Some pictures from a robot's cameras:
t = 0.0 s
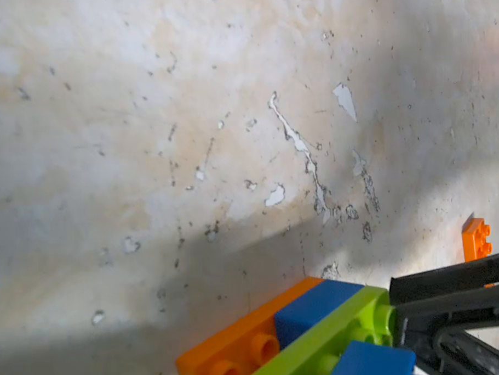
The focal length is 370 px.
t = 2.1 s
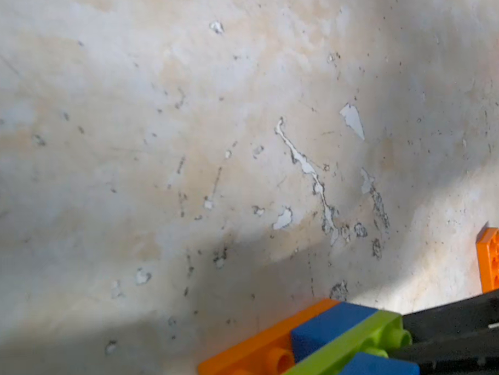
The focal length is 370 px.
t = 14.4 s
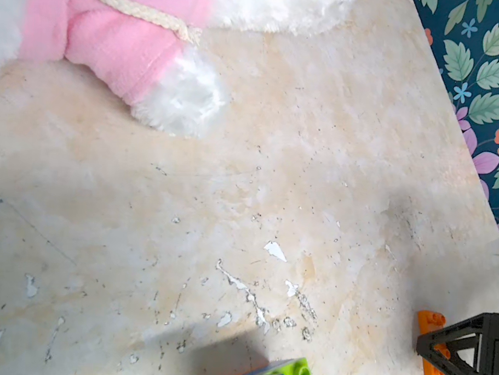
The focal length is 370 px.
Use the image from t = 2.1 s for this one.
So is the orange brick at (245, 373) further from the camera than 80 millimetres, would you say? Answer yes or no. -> Yes
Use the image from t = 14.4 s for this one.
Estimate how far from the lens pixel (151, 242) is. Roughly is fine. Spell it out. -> Two hundred thirty-five millimetres
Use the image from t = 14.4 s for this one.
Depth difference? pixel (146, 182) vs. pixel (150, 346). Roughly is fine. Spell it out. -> Thirty-six millimetres
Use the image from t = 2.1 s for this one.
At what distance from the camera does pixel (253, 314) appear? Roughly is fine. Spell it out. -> One hundred thirty-four millimetres
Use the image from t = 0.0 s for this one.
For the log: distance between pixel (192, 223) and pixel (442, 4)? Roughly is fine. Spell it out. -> Two hundred fifty millimetres
